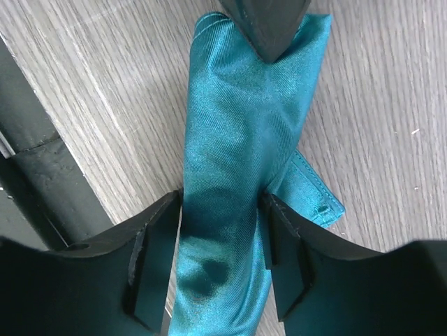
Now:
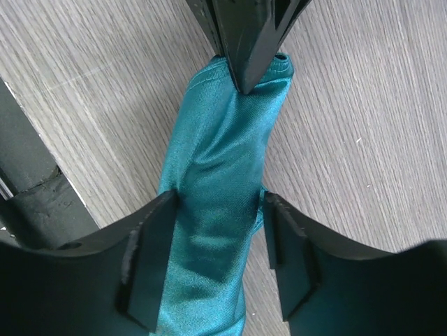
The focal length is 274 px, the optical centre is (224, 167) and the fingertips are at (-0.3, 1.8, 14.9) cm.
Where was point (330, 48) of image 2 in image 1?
[401, 6]
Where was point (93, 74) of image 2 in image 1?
[95, 22]
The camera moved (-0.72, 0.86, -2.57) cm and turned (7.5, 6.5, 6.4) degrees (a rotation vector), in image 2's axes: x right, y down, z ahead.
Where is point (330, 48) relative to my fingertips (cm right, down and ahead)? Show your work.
Same point in image 1: (401, 6)
Lens distortion: small
Without the rotation = (401, 6) rotated by (-7.5, -6.5, -6.4) degrees = (336, 44)
Shift in x = 336 − 330 = 6 px, too small to triangulate
Estimated depth ≈ 16.6 cm
Right of the camera = (x − centre x) × depth / focal length = (330 − 224) × 16.6 / 274 = 6.4 cm
Down from the camera = (y − centre y) × depth / focal length = (48 − 167) × 16.6 / 274 = -7.2 cm
Offset = (right, down, depth) − fingertips = (6.4, -7.2, 16.6) − (-0.3, 1.8, 14.9) = (6.7, -9.0, 1.7) cm
Is that point where the fingertips would close? no
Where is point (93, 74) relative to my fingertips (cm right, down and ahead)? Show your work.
Same point in image 1: (95, 22)
Lens distortion: small
Without the rotation = (95, 22) rotated by (-7.5, -6.5, -6.4) degrees = (50, 74)
Shift in x = 50 − 93 = -43 px
Pixels from centre = 50 − 224 = -174 px
Depth = (focal length × move right − pixels from centre × move ahead) / shift = (274 × (-0.72) − (-174) × (-2.57)) / (-43) = (-197.28 − 447.18) / (-43) = -644.46 / (-43) = 15.0 cm
Right of the camera = (x − centre x) × depth / focal length = (93 − 224) × 15.0 / 274 = -7.2 cm
Down from the camera = (y − centre y) × depth / focal length = (74 − 167) × 15.0 / 274 = -5.1 cm
Offset = (right, down, depth) − fingertips = (-7.2, -5.1, 15.0) − (-0.3, 1.8, 14.9) = (-6.9, -6.9, 0.1) cm
Is that point where the fingertips would close? no
